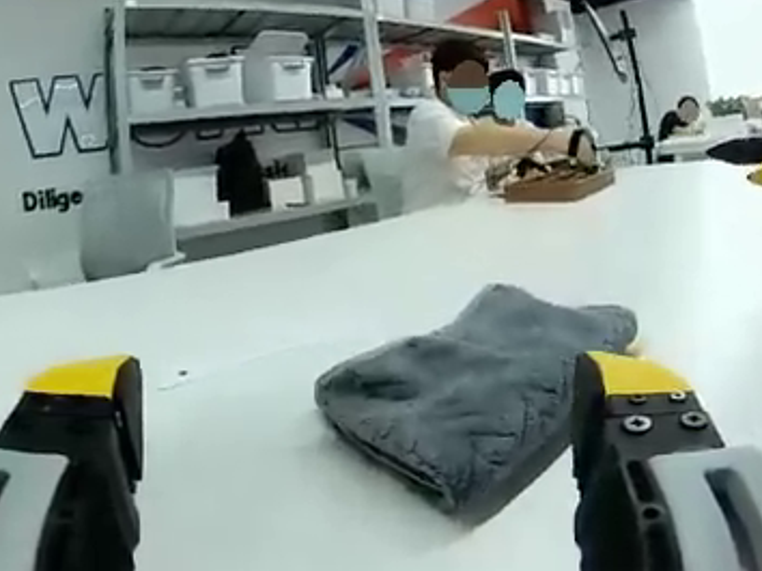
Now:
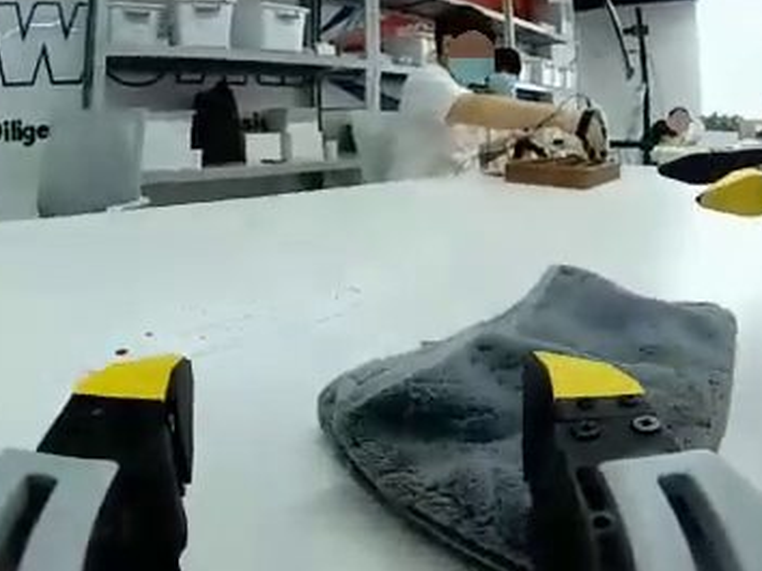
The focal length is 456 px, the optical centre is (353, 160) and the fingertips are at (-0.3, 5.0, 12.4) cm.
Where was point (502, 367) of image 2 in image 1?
[425, 358]
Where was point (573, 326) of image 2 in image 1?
[490, 329]
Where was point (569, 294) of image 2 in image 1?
[494, 305]
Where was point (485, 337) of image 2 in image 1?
[418, 338]
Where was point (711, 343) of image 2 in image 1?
[587, 338]
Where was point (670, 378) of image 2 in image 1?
[548, 363]
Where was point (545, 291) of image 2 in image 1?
[479, 304]
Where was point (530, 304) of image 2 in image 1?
[466, 314]
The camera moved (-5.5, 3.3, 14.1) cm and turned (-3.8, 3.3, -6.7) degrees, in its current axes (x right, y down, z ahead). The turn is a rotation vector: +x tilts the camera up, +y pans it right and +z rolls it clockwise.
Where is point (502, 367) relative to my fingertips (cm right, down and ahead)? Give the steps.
In image 1: (425, 358)
Lens distortion: too large to triangulate
Depth by eye: about 19.8 cm
Right of the camera: about 7.3 cm
Down from the camera: about 10.1 cm
Offset = (right, down, depth) - fingertips = (7.3, 10.1, 19.8) - (-0.3, 5.0, 12.4) = (7.6, 5.1, 7.4) cm
Would the fingertips close on that exact spot? no
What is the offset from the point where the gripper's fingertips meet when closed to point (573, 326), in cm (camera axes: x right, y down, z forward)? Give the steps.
In image 1: (490, 329)
Lens distortion: too large to triangulate
Depth by eye: about 25.0 cm
Right of the camera: about 13.9 cm
Down from the camera: about 10.5 cm
Offset = (right, down, depth) - fingertips = (13.9, 10.5, 25.0) - (-0.3, 5.0, 12.4) = (14.2, 5.5, 12.6) cm
Would the fingertips close on that exact spot? no
